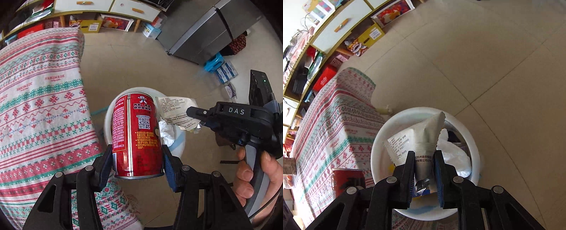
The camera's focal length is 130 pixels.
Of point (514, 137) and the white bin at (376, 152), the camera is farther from point (514, 137).
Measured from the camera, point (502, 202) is 4.5 centimetres away.
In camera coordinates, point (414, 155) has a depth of 9.4 centimetres.
